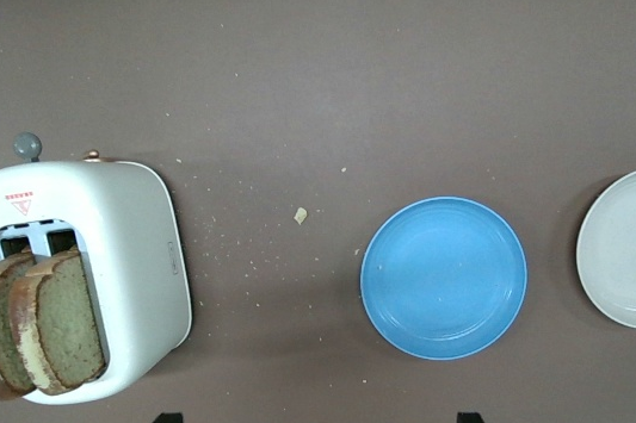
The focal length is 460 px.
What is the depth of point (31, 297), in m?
0.34
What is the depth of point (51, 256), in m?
0.39
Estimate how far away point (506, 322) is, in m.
0.56
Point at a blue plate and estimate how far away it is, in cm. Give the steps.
Position in the image: (444, 275)
Opposite edges: (360, 278), (526, 278)
Apparent size = 526 - 360 = 166 px
Real size ≈ 19.8 cm
Depth = focal length × real size / apparent size = 460 × 19.8 / 166 = 54.9 cm
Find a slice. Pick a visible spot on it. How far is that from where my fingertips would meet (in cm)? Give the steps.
Where the fingertips would meet: at (322, 422), depth ≈ 16.4 cm
Slice: at (56, 337), depth ≈ 36.2 cm
Forward = object depth - fingertip depth = 36.2 - 16.4 = 19.8 cm
Right of the fingertips ≈ -22.3 cm
Down from the fingertips ≈ 0.9 cm
Distance = √(forward² + right² + down²) = √(19.8² + (-22.3)² + 0.9²) = 29.8 cm
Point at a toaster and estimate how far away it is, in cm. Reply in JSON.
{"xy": [104, 206], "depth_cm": 40.6}
